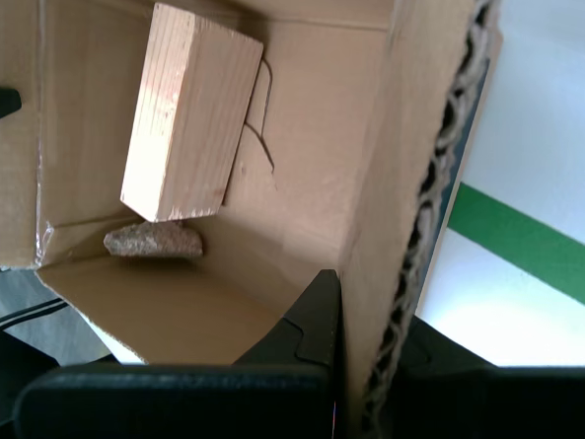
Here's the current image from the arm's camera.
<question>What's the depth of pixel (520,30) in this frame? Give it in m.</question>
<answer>Estimated at 0.176 m.</answer>
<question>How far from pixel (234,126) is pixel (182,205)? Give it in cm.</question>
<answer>Best guess: 6.2 cm.</answer>
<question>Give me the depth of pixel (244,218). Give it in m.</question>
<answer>Pixel (244,218) sits about 0.280 m away.</answer>
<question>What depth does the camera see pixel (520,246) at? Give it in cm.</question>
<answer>18.7 cm or so.</answer>
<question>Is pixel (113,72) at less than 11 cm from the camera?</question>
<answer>No</answer>
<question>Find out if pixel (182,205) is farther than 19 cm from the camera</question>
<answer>Yes</answer>
